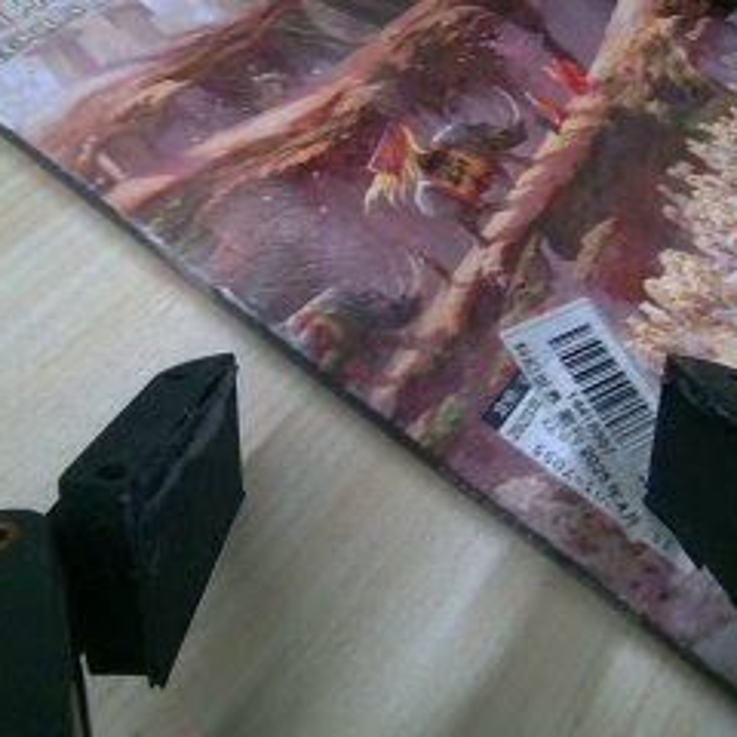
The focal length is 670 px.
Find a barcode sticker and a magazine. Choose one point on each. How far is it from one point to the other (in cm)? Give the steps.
Barcode sticker: at (572, 413), depth ~ 11.8 cm
Magazine: at (508, 194), depth ~ 13.6 cm
Offset in the image plane ~ 4.4 cm
Depth offset = 13.6 - 11.8 = 1.8 cm
Total distance = sqrt(offset in the image plane**2 + depth offset**2) = sqrt(4.4**2 + 1.8**2) = 4.8 cm
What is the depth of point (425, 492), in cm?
11.0
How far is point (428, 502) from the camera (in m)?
0.11
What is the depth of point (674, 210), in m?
0.14
